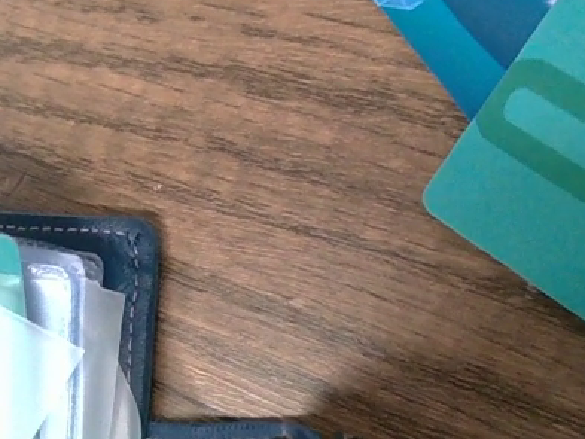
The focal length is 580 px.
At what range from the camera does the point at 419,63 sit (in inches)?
3.70

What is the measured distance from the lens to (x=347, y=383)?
9.6cm

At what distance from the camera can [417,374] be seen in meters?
0.092

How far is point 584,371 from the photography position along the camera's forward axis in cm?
8.3

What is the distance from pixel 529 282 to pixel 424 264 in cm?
1.6

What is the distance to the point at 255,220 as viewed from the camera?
102 millimetres

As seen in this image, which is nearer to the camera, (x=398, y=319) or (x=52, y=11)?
(x=398, y=319)

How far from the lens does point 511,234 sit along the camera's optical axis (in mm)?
86

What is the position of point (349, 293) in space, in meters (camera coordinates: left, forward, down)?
(-0.009, 0.096, 0.012)

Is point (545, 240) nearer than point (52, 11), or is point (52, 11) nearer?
point (545, 240)

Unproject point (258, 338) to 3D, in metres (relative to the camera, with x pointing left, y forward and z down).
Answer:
(0.006, 0.101, 0.021)

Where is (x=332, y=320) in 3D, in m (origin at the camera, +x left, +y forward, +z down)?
(-0.007, 0.097, 0.017)

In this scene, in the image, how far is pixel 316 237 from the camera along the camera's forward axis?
98 millimetres

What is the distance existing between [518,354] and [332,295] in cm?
3.1

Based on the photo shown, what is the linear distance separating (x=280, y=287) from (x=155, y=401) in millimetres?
34

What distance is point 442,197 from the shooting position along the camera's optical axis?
0.294ft

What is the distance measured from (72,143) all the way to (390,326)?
2.81 inches

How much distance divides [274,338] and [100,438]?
1.45 inches

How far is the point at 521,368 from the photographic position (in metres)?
0.086

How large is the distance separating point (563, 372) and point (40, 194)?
0.101m

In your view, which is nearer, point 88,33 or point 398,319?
point 398,319
